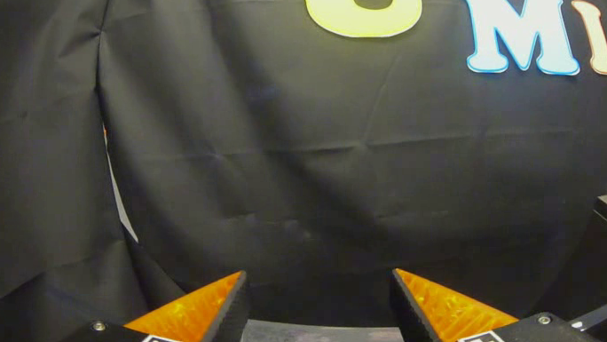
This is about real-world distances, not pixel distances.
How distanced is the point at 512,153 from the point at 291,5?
69.2 centimetres

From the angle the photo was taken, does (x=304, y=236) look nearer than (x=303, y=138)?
No

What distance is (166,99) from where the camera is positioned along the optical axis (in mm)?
549

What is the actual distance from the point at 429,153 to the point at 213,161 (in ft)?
1.623

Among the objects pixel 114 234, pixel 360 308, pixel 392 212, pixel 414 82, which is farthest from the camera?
pixel 360 308

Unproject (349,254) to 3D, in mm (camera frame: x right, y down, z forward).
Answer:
(114, 246, 709)

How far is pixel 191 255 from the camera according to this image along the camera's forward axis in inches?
25.30

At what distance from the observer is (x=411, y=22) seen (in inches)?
22.39

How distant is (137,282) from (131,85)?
0.508m

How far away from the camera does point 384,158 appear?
2.117 ft

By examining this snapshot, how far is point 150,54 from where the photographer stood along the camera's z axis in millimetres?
515

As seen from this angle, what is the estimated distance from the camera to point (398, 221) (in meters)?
0.682

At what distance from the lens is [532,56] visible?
1.741ft

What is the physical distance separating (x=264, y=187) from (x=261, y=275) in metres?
0.268

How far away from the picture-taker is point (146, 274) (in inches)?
23.87

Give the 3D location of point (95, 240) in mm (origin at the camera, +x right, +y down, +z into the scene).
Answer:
(-444, 172, 485)

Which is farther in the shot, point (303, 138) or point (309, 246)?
point (309, 246)

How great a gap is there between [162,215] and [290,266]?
0.342 m

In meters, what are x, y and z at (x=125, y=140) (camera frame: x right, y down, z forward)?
(-0.381, -0.068, 0.536)

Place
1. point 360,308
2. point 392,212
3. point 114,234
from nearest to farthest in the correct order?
point 114,234 < point 392,212 < point 360,308

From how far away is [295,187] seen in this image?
2.151 feet

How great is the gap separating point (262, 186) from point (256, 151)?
0.089 metres
